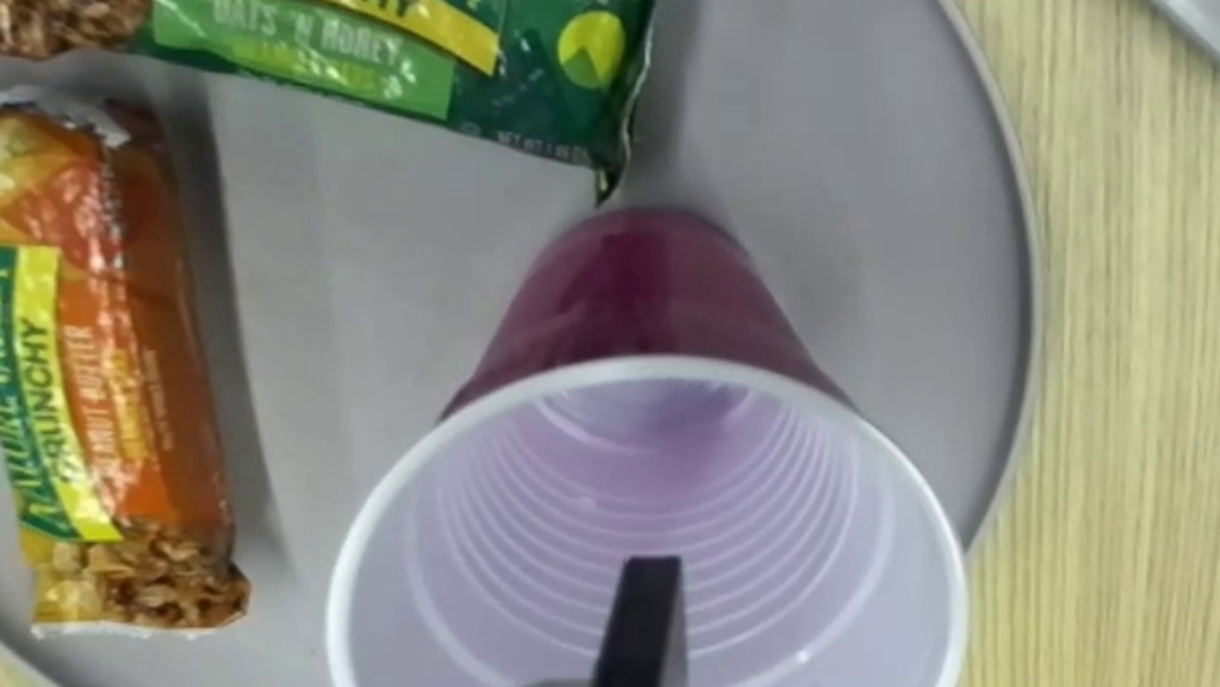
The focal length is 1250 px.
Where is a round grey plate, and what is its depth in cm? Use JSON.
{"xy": [367, 233], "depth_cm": 26.8}
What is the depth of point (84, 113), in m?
0.229
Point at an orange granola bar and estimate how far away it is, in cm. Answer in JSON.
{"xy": [97, 354], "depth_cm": 24.4}
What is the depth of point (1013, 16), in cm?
25.8
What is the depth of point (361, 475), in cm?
29.6
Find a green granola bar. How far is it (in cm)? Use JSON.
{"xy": [352, 7], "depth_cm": 22.1}
